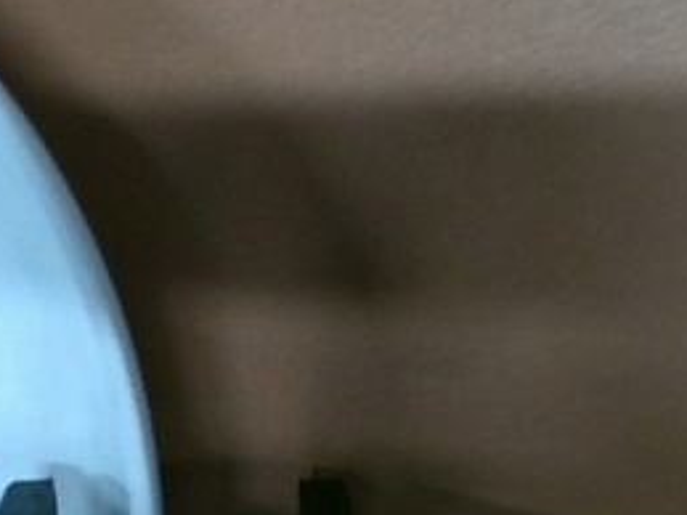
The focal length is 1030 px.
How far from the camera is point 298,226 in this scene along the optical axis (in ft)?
0.52

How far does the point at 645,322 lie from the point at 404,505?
46 mm

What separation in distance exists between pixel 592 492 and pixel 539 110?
0.06 meters

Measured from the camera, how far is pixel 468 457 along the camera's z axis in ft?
0.52

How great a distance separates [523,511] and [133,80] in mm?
89

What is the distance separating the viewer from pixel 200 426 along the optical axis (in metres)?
0.17

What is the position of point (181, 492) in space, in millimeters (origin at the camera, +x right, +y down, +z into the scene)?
(-27, 38, 171)

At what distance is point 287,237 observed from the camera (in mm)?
160

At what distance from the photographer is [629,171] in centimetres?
14.7

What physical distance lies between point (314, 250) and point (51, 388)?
0.05 m

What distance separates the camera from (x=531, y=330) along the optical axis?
15.4 cm

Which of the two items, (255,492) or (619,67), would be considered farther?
(255,492)

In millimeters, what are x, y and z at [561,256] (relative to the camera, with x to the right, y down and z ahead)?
(31, -1, 151)

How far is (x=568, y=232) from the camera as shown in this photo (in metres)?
0.15

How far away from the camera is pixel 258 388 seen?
6.49 inches

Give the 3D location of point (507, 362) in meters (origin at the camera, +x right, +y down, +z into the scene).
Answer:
(0.024, 0.015, 0.155)

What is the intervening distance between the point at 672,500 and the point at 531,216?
0.04m

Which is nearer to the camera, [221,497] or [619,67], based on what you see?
[619,67]

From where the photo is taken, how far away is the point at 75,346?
165 millimetres

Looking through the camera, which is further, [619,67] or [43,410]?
[43,410]
